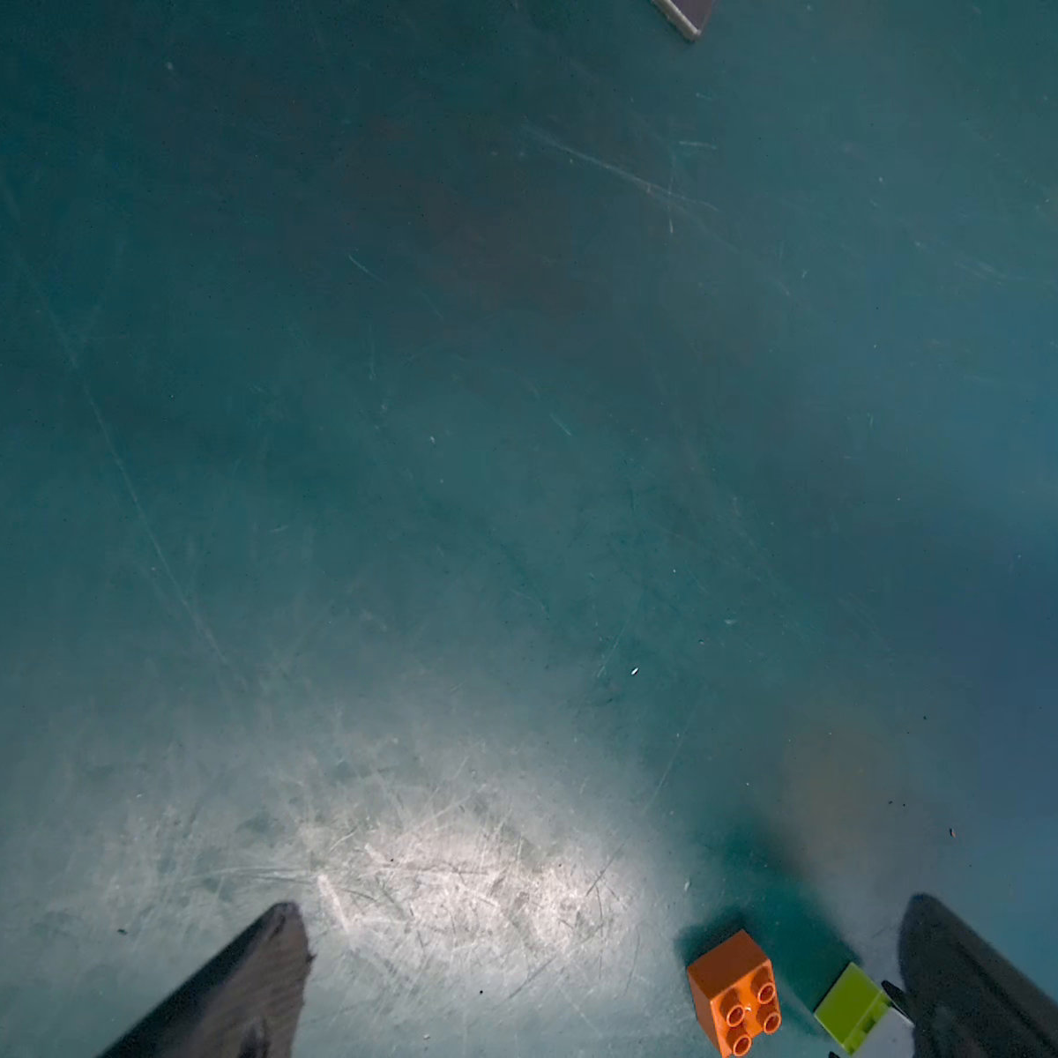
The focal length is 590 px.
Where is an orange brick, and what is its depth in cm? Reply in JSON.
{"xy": [733, 986], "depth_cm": 24.5}
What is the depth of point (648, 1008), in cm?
25.3
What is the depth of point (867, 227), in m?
0.24
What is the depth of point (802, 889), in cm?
27.9
